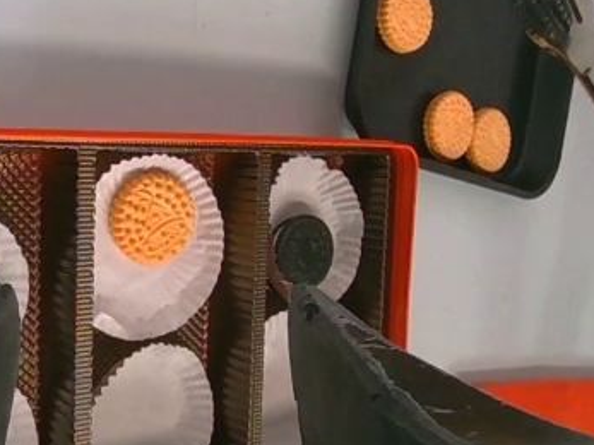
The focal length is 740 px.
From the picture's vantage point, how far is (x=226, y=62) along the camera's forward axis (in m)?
0.421

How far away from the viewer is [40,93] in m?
0.345

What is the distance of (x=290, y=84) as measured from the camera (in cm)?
45.6

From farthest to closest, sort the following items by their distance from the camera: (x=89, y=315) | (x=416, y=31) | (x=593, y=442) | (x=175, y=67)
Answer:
(x=416, y=31) > (x=175, y=67) > (x=89, y=315) > (x=593, y=442)

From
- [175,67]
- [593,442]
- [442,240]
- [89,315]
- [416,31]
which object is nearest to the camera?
[593,442]

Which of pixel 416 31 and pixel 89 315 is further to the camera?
pixel 416 31

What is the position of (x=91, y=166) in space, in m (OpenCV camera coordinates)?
(-0.092, -0.025, 0.319)

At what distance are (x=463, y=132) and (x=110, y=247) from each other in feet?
0.967

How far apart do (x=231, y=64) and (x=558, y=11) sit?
22.4 centimetres

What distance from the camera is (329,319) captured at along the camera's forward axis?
120 mm

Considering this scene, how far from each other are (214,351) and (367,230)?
0.409ft

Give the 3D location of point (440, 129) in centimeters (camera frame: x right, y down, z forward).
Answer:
(9.7, -6.5, 54.1)

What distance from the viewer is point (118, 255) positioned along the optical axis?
1.218 ft

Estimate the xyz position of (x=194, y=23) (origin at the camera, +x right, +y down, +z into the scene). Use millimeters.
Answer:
(-58, -111, 403)

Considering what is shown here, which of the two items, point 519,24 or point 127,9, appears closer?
point 127,9

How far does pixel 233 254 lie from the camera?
1.319 feet

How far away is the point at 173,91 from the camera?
39.9cm

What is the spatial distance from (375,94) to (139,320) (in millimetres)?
229

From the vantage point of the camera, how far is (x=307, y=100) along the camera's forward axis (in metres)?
0.468

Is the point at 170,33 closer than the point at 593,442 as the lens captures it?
No

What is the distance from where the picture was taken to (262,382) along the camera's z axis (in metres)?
0.450

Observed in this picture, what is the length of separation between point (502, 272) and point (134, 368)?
0.356 metres
